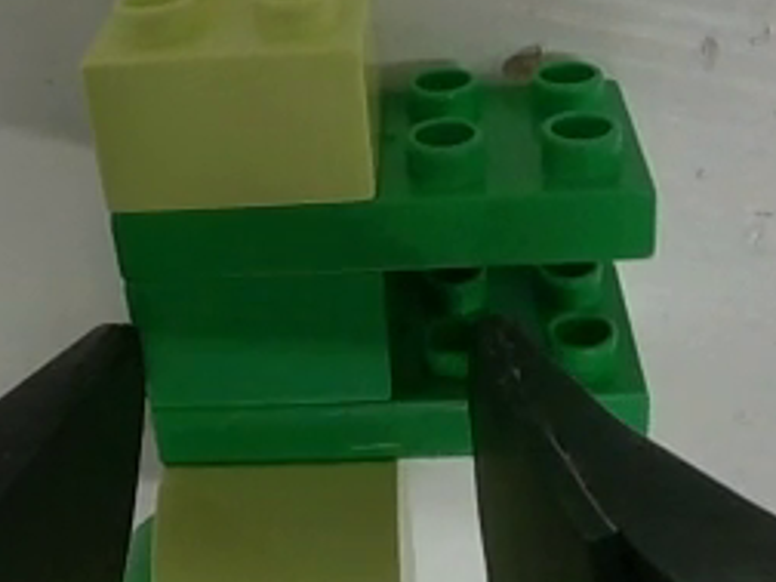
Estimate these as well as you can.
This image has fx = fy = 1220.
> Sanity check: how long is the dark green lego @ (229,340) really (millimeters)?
approx. 29 millimeters
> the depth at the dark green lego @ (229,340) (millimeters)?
approx. 144 millimeters
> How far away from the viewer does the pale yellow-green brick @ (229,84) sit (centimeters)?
approx. 12.9 centimeters
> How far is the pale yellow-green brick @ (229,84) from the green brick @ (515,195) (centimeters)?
approx. 3.4 centimeters
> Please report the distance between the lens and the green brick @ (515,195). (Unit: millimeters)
approx. 135 millimeters
